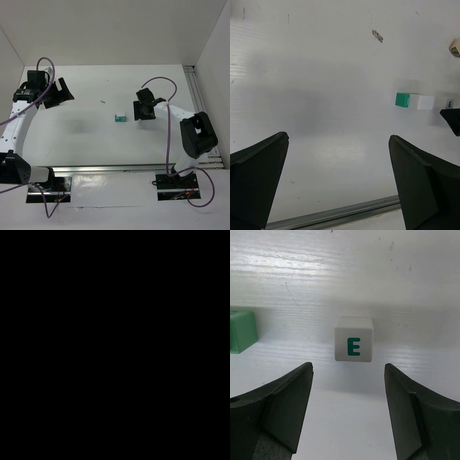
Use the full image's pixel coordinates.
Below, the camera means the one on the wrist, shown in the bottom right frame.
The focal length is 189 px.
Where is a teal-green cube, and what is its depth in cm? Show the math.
Position in the image: (240, 330)
Edges: (234, 310), (246, 348)
Apparent span = sqrt((246 - 234)^2 + (348 - 310)^2) = 40 px
True span ≈ 3.3 cm
Depth = focal length * true span / apparent span = 189 * 3.3 / 40 = 15.6 cm
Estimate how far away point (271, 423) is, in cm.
7.9
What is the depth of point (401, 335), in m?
0.171
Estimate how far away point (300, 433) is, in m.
0.119
